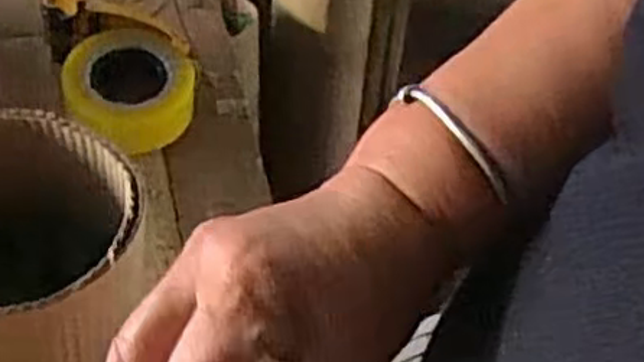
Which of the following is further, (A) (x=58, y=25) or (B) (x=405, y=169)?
(A) (x=58, y=25)

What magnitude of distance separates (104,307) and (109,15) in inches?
20.15

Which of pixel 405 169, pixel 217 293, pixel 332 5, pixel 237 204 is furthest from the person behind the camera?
pixel 332 5

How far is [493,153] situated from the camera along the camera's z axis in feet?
1.033

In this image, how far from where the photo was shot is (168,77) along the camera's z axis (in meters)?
0.795

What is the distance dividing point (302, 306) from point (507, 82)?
0.110 metres

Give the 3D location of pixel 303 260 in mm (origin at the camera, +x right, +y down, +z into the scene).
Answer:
(-6, 25, 285)

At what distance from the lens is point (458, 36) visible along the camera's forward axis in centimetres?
204.0

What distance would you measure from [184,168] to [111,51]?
0.431 ft

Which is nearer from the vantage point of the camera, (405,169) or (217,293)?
(217,293)

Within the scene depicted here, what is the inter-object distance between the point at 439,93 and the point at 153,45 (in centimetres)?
53.4

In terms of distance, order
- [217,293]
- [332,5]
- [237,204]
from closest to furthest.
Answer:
[217,293] → [237,204] → [332,5]

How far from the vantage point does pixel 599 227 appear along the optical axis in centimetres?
27.2

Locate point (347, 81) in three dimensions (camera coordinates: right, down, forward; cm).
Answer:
(3.4, -14.2, 130.6)

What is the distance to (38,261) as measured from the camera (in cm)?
47.1

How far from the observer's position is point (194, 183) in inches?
31.10

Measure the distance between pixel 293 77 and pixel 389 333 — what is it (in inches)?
38.76

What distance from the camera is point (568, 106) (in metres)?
0.315

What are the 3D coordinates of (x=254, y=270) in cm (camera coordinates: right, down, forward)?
(-2.1, 2.8, 28.0)

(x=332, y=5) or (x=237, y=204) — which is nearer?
(x=237, y=204)

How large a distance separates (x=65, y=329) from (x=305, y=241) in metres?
0.137

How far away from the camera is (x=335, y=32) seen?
1240mm

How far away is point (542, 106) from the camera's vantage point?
1.036ft
